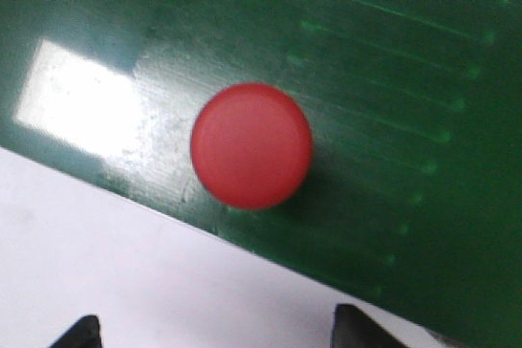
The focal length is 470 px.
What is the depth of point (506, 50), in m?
0.208
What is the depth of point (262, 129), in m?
0.096
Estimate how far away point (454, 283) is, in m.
0.219
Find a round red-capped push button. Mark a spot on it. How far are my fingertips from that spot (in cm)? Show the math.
Where the fingertips would meet: at (225, 347), depth ≈ 11.7 cm
Round red-capped push button: at (250, 141), depth ≈ 9.7 cm
Ahead = object depth - fingertip depth = 9.7 - 11.7 = -2.0 cm
Right of the fingertips ≈ 0.5 cm
Down from the fingertips ≈ -4.8 cm
Straight-line distance = √(ahead² + right² + down²) = √((-2.0)² + 0.5² + (-4.8)²) = 5.2 cm
